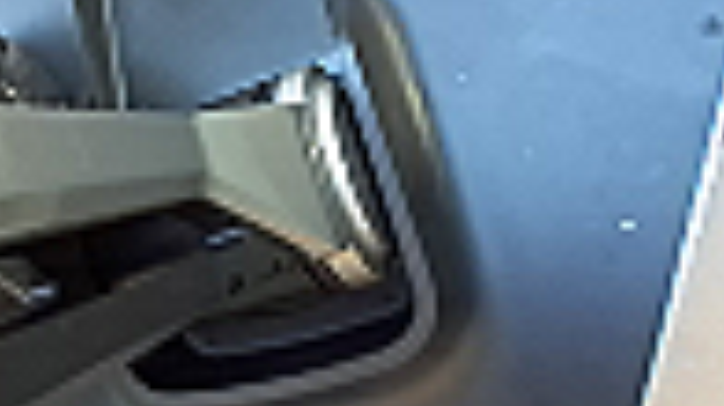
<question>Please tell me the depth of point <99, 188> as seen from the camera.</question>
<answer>0.191 metres</answer>
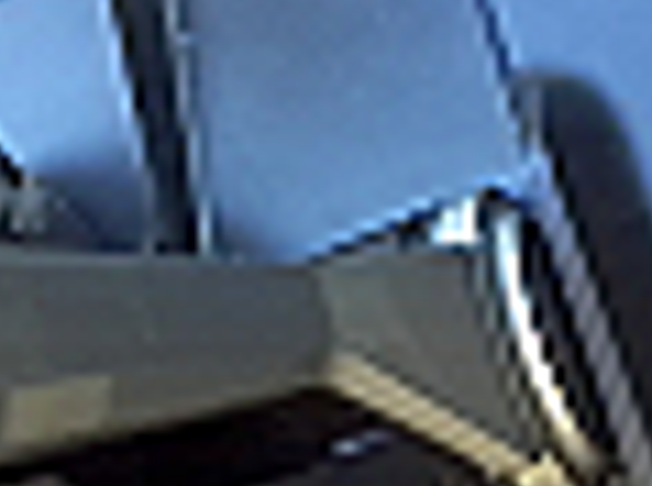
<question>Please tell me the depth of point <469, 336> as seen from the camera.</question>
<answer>0.317 metres</answer>
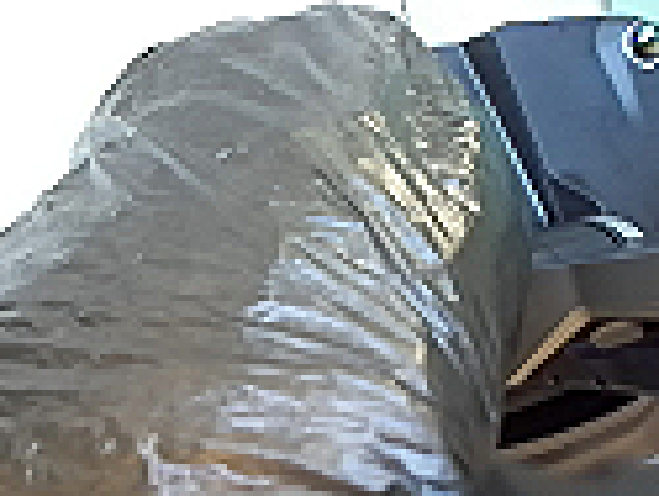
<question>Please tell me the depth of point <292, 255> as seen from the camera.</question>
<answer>0.133 metres</answer>
